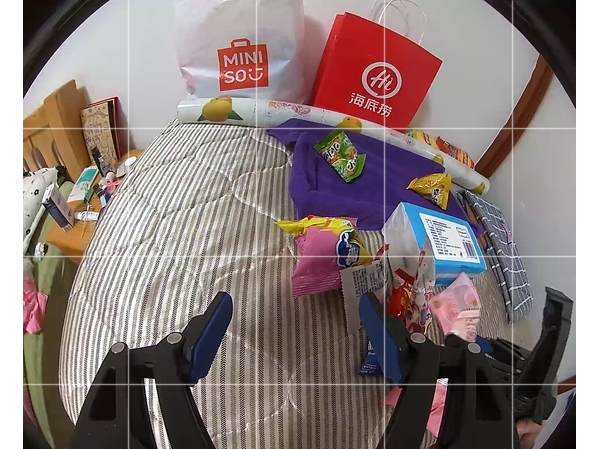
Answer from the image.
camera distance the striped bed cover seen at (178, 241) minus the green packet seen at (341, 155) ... -0.102m
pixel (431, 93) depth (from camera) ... 0.394m
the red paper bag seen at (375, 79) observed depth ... 0.309m
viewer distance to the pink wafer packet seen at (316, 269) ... 0.160m
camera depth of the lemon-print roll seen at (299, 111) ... 0.331m
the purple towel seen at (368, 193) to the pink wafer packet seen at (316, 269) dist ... 0.200m
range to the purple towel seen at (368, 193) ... 0.308m
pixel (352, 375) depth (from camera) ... 0.165m
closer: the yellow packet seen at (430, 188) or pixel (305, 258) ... pixel (305, 258)
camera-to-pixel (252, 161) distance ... 0.299m
